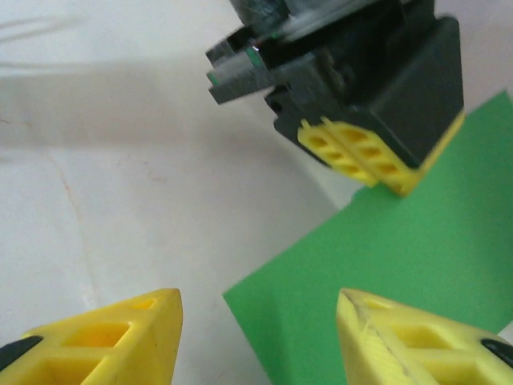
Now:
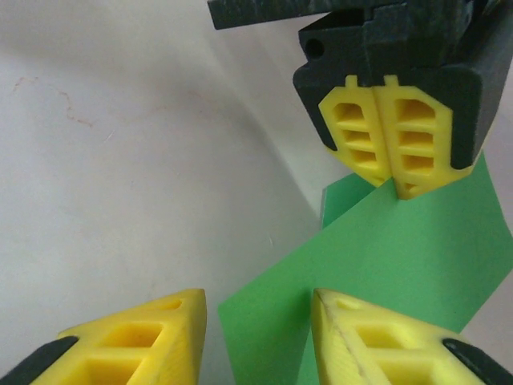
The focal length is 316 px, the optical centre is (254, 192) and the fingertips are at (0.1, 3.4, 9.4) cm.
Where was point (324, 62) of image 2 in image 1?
[285, 114]
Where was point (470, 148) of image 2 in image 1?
[408, 154]
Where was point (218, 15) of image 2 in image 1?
[216, 96]
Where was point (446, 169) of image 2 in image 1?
[407, 170]
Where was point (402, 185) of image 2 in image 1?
[392, 185]
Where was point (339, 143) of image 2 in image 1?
[330, 162]
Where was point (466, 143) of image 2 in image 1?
[402, 152]
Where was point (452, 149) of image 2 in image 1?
[399, 156]
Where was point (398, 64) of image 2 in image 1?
[321, 111]
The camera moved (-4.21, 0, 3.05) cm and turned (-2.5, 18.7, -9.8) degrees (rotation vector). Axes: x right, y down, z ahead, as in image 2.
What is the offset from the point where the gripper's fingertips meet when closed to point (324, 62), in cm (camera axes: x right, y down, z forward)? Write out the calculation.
In image 1: (285, 114)
Lens distortion: small
Without the rotation = (285, 114) rotated by (2.5, -18.7, 9.8) degrees = (195, 95)
Disparity in x = 195 - 324 = -129 px
Pixels from centre = 195 - 254 = -59 px
Depth = (focal length × move right - pixels from centre × move ahead) / disparity = (316 × (-4.21) - (-59) × 3.05) / (-129) = (-1330.36 - (-179.95)) / (-129) = -1150.41 / (-129) = 8.9 cm
Right of the camera = (x - centre x) × depth / focal length = (324 - 254) × 8.9 / 316 = 2.0 cm
Down from the camera = (y - centre y) × depth / focal length = (62 - 192) × 8.9 / 316 = -3.7 cm
From the fingertips = (right, down, depth) - fingertips = (2.0, -3.7, 8.9) - (0.1, 3.4, 9.4) = (1.9, -7.1, -0.5) cm
Would the fingertips close on that exact spot? no
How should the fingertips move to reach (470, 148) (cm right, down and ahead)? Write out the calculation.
In image 1: (408, 154)
Lens distortion: small
Without the rotation = (408, 154) rotated by (2.5, -18.7, 9.8) degrees = (300, 160)
Disparity in x = 300 - 470 = -170 px
Pixels from centre = 300 - 254 = 46 px
Depth = (focal length × move right - pixels from centre × move ahead) / disparity = (316 × (-4.21) - 46 × 3.05) / (-170) = (-1330.36 - 140.3) / (-170) = -1470.66 / (-170) = 8.7 cm
Right of the camera = (x - centre x) × depth / focal length = (470 - 254) × 8.7 / 316 = 5.9 cm
Down from the camera = (y - centre y) × depth / focal length = (148 - 192) × 8.7 / 316 = -1.2 cm
From the fingertips = (right, down, depth) - fingertips = (5.9, -1.2, 8.7) - (0.1, 3.4, 9.4) = (5.8, -4.6, -0.7) cm
Would the fingertips close on that exact spot? no
